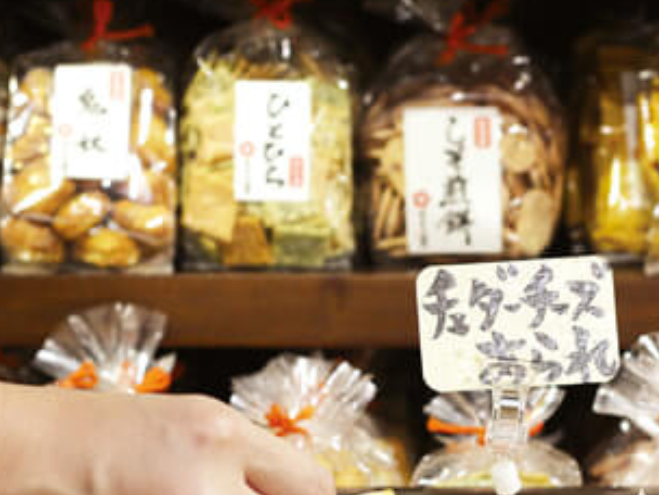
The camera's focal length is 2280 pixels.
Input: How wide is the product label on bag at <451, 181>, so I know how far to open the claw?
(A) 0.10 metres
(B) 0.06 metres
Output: (B)
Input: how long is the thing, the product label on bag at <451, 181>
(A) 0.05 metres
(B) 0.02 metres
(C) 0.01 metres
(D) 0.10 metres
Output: (D)
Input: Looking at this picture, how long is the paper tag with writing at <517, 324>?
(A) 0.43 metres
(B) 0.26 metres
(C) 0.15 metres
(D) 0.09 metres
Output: (D)
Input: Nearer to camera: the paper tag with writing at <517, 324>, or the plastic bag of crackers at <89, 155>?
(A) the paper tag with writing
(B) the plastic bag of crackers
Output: (A)
